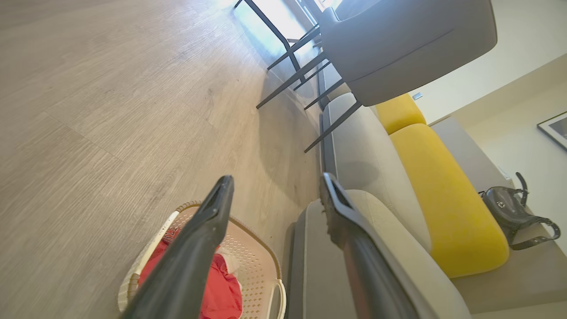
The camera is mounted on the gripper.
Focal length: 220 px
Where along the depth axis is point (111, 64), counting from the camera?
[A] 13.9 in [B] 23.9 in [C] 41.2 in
B

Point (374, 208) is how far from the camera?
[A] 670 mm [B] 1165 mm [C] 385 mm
A

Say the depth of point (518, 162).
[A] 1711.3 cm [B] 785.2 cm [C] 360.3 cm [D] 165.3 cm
D

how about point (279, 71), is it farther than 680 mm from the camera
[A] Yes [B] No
A

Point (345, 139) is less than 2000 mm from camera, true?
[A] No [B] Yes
B

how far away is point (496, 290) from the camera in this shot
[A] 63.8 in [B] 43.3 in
B

